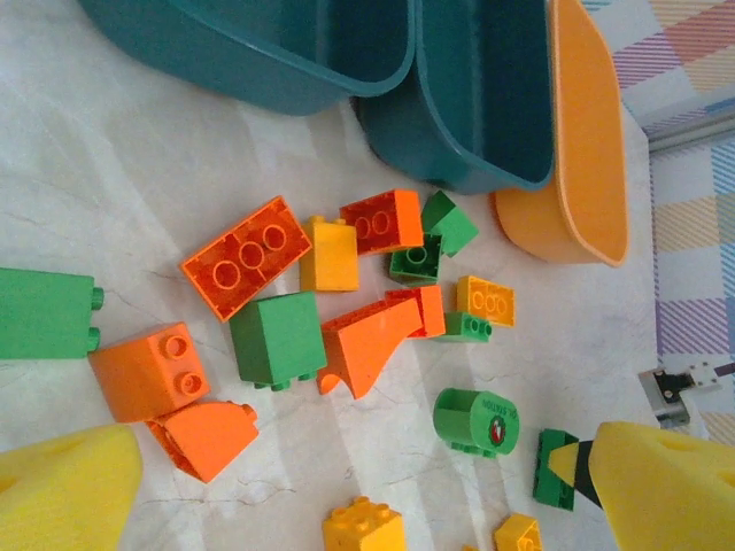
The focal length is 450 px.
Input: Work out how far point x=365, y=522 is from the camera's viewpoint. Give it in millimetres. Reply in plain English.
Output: From the viewpoint of this photo, point x=365, y=522 is 233 mm away.
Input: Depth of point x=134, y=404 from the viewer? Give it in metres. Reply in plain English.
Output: Point x=134, y=404 has a depth from the camera of 0.176 m.
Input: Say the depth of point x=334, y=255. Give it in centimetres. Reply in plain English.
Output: The z-distance from the camera to point x=334, y=255 is 25.5 cm.
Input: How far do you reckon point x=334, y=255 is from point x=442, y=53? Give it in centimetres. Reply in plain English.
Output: In the real scene, point x=334, y=255 and point x=442, y=53 are separated by 23.0 cm, point to point.
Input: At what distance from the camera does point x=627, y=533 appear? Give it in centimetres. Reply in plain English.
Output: The depth of point x=627, y=533 is 8.3 cm.
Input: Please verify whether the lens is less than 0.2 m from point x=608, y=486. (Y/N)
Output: Y
